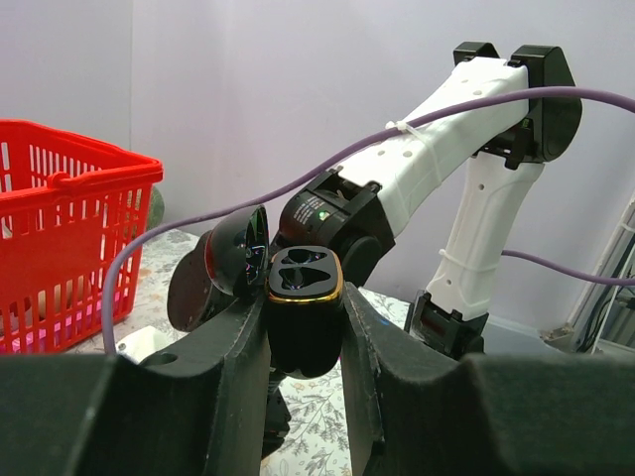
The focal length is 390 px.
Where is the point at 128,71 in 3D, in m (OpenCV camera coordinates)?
(-0.413, -0.387, 0.878)

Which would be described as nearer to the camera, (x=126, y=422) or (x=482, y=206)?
(x=126, y=422)

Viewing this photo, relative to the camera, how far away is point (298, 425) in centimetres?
45.9

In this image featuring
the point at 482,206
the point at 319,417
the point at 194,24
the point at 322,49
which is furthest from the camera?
the point at 194,24

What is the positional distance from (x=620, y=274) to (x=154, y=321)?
77.4cm

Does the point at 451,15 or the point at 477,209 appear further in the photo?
the point at 451,15

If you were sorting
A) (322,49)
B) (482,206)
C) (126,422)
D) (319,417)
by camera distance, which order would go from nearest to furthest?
(126,422)
(482,206)
(319,417)
(322,49)

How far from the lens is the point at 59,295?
1.501 feet

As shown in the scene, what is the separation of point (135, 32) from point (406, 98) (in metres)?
0.612

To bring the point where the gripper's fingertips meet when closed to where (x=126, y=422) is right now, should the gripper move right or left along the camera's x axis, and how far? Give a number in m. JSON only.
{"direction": "left", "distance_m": 0.016}

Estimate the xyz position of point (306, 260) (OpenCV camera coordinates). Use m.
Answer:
(-0.001, 0.007, 0.141)

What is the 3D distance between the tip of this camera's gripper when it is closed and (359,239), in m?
0.134

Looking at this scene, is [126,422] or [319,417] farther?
[319,417]

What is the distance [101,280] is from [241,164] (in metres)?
0.434

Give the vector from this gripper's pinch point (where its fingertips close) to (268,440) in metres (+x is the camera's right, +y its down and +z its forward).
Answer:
(-0.034, 0.153, 0.183)

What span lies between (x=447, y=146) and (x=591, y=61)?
48.7cm

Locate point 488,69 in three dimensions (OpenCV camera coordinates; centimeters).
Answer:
(15.5, -14.9, 33.3)

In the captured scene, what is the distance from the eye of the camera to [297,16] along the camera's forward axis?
2.392 ft

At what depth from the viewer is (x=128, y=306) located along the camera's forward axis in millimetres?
573

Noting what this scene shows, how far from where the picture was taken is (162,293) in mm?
669

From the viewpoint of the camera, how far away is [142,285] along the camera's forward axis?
0.679 metres

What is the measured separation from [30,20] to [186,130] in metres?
0.324

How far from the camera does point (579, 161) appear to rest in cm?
65.5

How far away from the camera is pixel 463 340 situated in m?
0.476

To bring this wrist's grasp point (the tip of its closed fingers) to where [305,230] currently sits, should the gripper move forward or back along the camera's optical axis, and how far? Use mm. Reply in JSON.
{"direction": "forward", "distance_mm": 144}

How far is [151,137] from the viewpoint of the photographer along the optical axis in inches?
36.27

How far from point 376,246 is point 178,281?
14.2 cm
